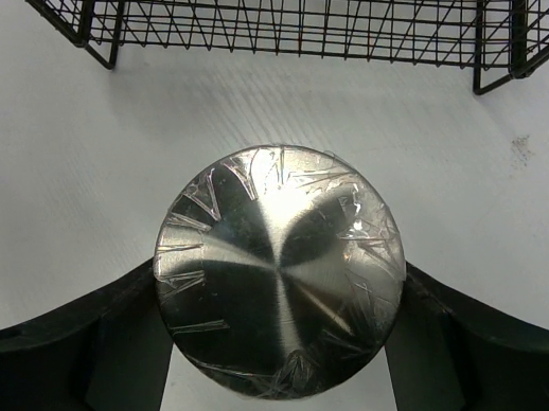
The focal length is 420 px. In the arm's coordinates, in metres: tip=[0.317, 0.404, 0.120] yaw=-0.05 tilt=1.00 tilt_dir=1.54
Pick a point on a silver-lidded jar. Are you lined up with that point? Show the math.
Silver-lidded jar: at (279, 264)
Where the gripper would land if it went straight down: (277, 258)
Offset right in the picture ≈ 0.003 m
Offset up in the picture ≈ -0.002 m
Picture right, in the arm's axes = (cos(yaw), sin(yaw)) = (cos(-0.05), sin(-0.05)) = (0.999, -0.050)
Picture up, in the arm's axes = (-sin(yaw), cos(yaw)) = (0.050, 0.999)
Move = offset right · picture right + offset up · picture up = 0.003 · (0.999, -0.050) + (-0.002) · (0.050, 0.999) = (0.003, -0.002) m
New position = tip + move = (0.317, 0.404) + (0.003, -0.002) = (0.320, 0.402) m
Distance to move = √(0.003² + (-0.002)²) = 0.004 m
Lined up (within 0.02 m)? 0.004 < 0.02, so yes
